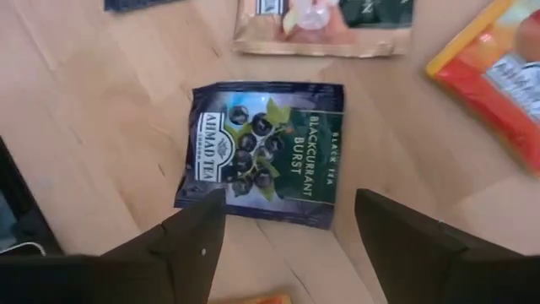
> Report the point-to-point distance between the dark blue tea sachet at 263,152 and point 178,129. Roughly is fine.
Looks like 48 mm.
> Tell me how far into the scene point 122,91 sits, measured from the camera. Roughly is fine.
About 148 mm.
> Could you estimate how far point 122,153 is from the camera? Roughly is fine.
It's roughly 150 mm from the lens.
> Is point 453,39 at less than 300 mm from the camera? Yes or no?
yes
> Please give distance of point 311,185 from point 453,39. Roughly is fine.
About 82 mm, straight-line.
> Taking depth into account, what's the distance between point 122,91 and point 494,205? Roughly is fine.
Roughly 183 mm.
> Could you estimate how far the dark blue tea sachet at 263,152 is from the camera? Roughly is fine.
About 126 mm.
